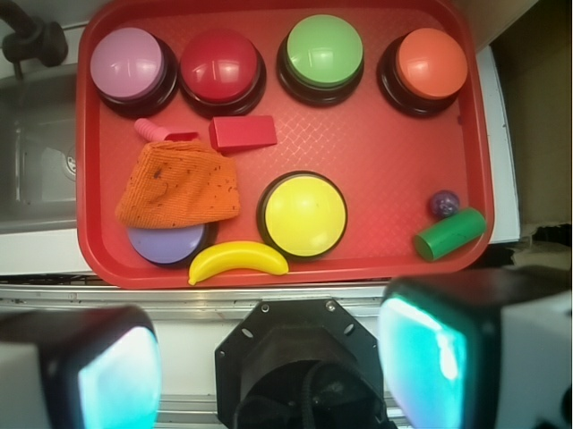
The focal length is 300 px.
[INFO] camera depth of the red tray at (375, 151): 31 centimetres
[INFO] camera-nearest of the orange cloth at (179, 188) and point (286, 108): the orange cloth at (179, 188)
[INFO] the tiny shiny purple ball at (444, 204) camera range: 28 centimetres
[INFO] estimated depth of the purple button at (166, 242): 28 centimetres
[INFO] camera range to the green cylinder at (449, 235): 27 centimetres
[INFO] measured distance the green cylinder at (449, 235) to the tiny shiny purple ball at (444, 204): 3 centimetres
